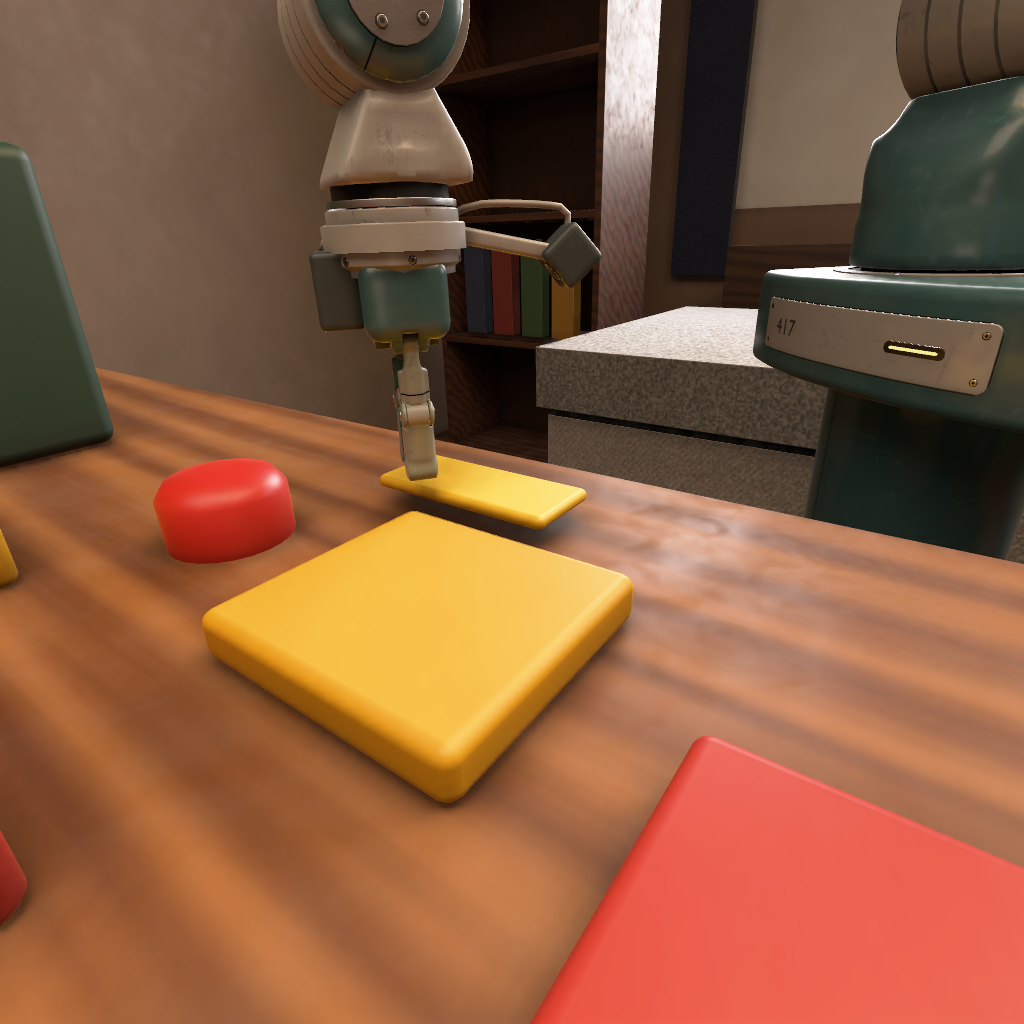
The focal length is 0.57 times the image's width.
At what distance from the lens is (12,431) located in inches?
17.84

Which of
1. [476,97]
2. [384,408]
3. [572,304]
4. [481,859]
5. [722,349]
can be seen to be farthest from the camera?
[384,408]

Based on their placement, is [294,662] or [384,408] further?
[384,408]

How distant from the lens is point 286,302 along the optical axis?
2164mm

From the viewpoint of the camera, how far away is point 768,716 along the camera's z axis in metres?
0.20

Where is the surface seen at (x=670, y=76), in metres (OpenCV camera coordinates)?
(0.639, -1.757, 2.441)

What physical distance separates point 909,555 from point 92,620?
387mm

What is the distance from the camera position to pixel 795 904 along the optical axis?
126 mm

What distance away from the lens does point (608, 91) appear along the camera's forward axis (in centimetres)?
175.2

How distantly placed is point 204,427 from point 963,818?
0.58 metres

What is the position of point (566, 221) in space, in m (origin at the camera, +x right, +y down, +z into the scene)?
(0.028, -0.150, 0.313)

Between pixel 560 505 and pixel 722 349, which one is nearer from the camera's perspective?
pixel 560 505

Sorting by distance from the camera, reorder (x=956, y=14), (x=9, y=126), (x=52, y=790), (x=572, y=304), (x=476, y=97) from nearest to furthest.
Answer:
1. (x=52, y=790)
2. (x=956, y=14)
3. (x=9, y=126)
4. (x=572, y=304)
5. (x=476, y=97)

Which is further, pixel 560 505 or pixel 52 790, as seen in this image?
pixel 560 505

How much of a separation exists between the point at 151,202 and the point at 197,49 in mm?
467

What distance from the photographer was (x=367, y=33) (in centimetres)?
23.6

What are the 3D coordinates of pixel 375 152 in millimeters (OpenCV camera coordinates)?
(-58, -153, 257)

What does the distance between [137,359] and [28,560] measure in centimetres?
178.9

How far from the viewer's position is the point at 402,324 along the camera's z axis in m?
0.29

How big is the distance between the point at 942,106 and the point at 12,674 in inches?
25.38

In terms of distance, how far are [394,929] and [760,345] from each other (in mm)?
549

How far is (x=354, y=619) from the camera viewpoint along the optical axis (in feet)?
0.74

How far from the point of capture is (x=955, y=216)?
419 mm
